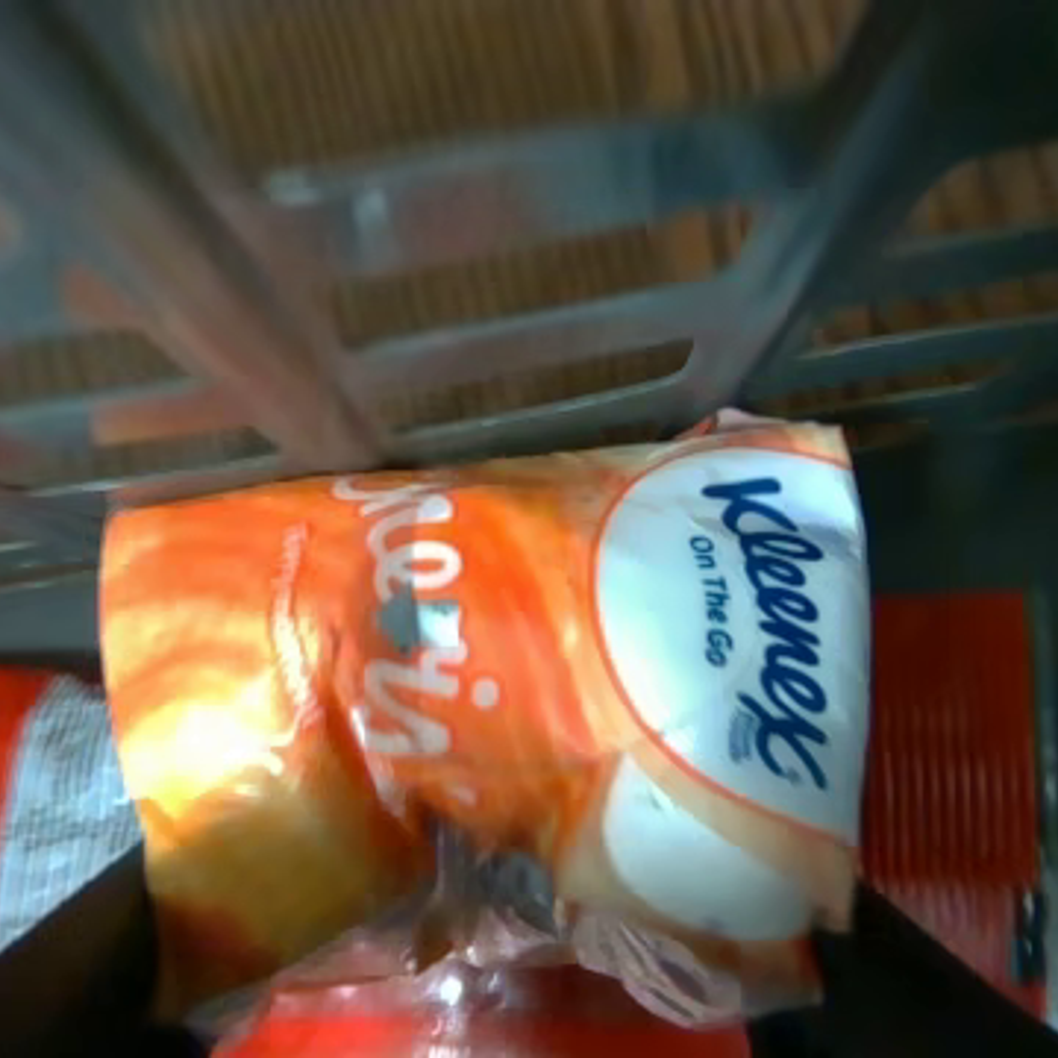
How wide is the orange Kleenex tissue pack from the gripper's point of view? Use a full sentence.
From the image, the width of the orange Kleenex tissue pack is estimated at 2 inches.
